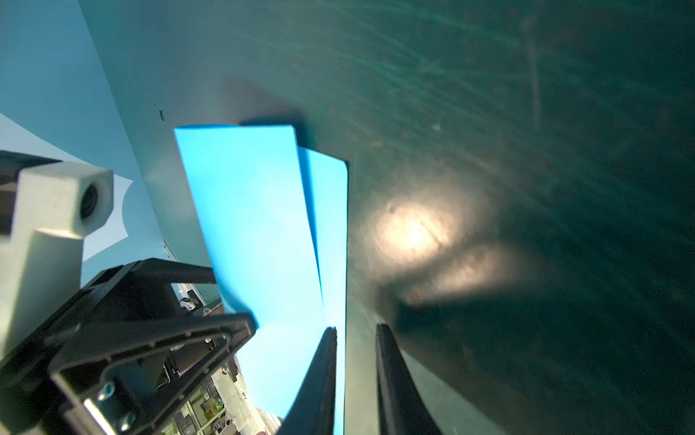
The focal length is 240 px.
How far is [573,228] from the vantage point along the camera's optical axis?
1.84 inches

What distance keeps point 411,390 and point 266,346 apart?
11.1cm

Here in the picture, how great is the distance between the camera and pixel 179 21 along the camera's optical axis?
14.0cm

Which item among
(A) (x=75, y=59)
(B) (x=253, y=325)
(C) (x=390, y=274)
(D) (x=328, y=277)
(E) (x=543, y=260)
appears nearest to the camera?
(E) (x=543, y=260)

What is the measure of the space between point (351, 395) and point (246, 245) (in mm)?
96

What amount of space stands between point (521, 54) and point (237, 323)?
0.16 m

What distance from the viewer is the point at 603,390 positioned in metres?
0.05

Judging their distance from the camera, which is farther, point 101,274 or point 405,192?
point 101,274

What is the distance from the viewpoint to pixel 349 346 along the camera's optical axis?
0.395ft

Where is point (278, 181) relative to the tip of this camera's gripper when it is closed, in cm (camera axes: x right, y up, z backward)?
(-2.9, 5.9, -0.8)

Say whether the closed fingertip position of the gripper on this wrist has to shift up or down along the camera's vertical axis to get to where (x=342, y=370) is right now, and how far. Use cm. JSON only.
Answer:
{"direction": "down", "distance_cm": 3.4}

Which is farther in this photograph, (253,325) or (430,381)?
(253,325)

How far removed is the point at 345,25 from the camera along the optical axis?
0.07 metres

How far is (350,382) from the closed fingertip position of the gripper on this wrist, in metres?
0.05

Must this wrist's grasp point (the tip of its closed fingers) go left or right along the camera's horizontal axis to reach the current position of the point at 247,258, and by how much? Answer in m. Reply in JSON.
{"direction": "left", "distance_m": 0.053}

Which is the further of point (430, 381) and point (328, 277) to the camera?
point (328, 277)

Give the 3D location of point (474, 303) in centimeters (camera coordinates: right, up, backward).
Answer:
(3.4, -2.6, -6.6)

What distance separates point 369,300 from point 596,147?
0.08 m

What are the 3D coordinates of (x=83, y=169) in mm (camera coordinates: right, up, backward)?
(-142, 16, -129)

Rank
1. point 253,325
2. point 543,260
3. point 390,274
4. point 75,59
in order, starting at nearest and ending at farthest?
point 543,260
point 390,274
point 253,325
point 75,59

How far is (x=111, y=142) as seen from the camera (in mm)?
509

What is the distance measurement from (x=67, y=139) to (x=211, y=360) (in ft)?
1.99

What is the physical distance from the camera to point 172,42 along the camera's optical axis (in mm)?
158

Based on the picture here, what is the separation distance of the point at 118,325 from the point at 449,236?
156 millimetres

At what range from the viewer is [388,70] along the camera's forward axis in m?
0.06

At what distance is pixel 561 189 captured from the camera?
46 mm

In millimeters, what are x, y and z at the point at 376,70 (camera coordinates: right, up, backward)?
(7, 33, -65)
